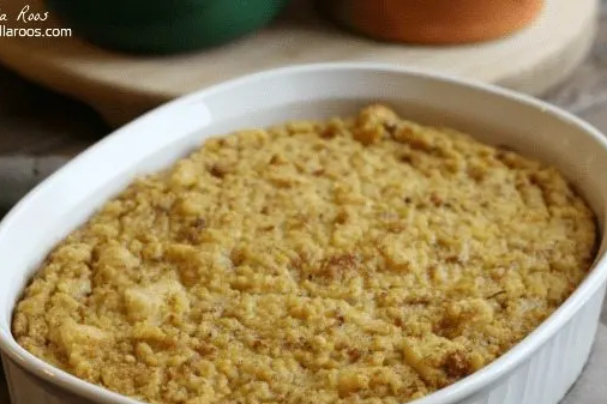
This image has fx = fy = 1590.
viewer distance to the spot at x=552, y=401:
0.60 m
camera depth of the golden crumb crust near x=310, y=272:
0.61 m
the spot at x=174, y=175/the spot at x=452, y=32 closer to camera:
the spot at x=174, y=175
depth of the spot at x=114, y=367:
0.57 m
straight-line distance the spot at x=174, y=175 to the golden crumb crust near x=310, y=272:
0.08 m
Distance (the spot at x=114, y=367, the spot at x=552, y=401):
0.17 m
